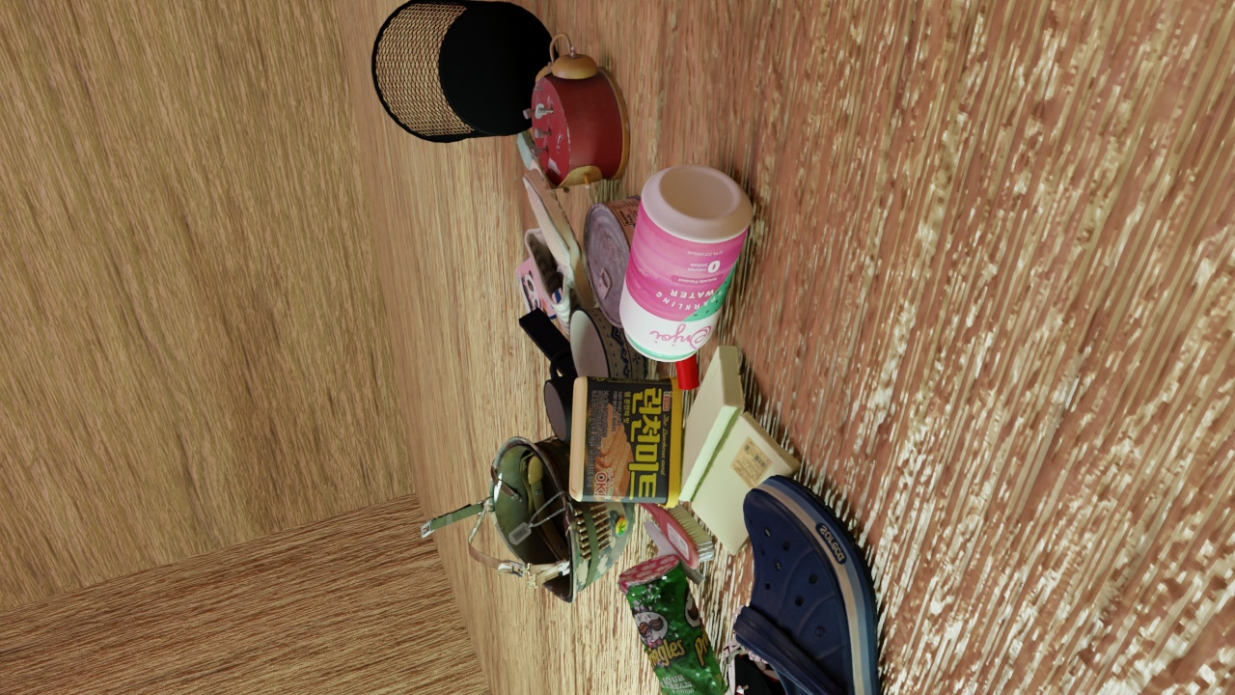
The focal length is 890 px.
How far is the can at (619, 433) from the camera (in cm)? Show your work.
Endpoints: (626, 379), (626, 502)
Physical size ~ 12.5 cm
Apparent size = 502 - 379 = 123 px
Distance from the camera = focal length * physical size / apparent size = 890 * 12.5 / 123 = 90.4 cm
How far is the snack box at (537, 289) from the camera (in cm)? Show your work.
Endpoints: (523, 261), (552, 319)
Physical size ~ 9.0 cm
Apparent size = sqrt((552 - 523)**2 + (319 - 261)**2) = 65 px
Distance from the camera = focal length * physical size / apparent size = 890 * 9.0 / 65 = 123.2 cm
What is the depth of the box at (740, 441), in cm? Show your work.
Endpoints: (733, 346), (733, 554)
Physical size ~ 19.2 cm
Apparent size = 554 - 346 = 208 px
Distance from the camera = focal length * physical size / apparent size = 890 * 19.2 / 208 = 82.2 cm
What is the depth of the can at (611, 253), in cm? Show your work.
Endpoints: (632, 196), (613, 325)
Physical size ~ 13.4 cm
Apparent size = sqrt((632 - 613)**2 + (325 - 196)**2) = 130 px
Distance from the camera = focal length * physical size / apparent size = 890 * 13.4 / 130 = 91.7 cm
